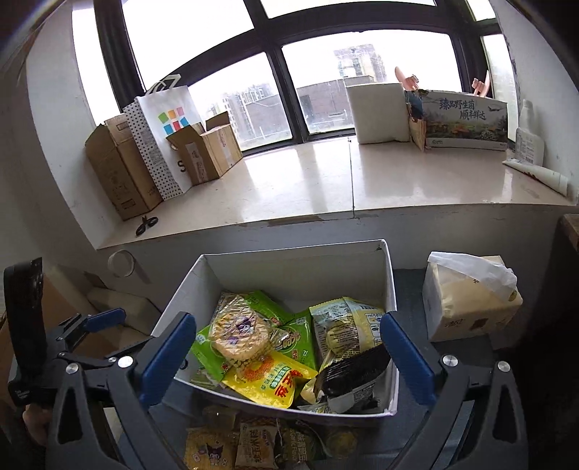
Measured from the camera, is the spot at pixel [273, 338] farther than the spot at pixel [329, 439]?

yep

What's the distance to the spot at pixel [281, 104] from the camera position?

I'd say 72.1 centimetres.

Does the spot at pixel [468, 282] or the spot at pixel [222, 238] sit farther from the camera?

My answer is the spot at pixel [222, 238].

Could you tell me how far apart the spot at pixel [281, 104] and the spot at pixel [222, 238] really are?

About 62.4 centimetres.

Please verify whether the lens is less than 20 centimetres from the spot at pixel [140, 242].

nope

